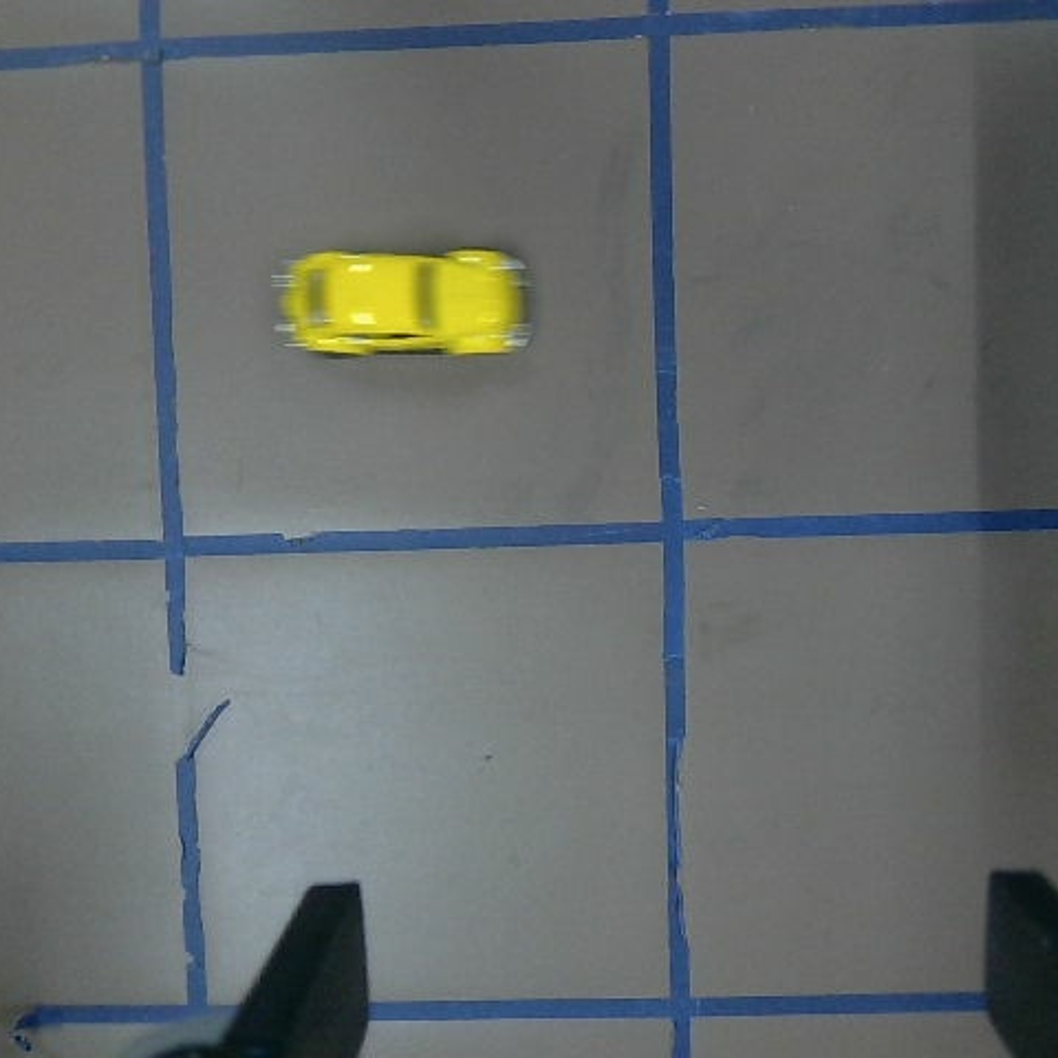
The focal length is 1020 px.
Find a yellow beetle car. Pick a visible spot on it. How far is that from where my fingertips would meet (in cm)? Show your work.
Where the fingertips would meet: pixel (670, 905), depth ≈ 16.0 cm
Yellow beetle car: pixel (347, 303), depth ≈ 47.2 cm
Forward = object depth − fingertip depth = 47.2 − 16.0 = 31.2 cm
Right of the fingertips ≈ -12.9 cm
Down from the fingertips ≈ -16.2 cm
Distance = √(forward² + right² + down²) = √(31.2² + (-12.9)² + (-16.2)²) = 37.4 cm
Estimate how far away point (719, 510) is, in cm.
50.0
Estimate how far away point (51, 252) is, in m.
0.499
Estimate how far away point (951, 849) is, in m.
0.509
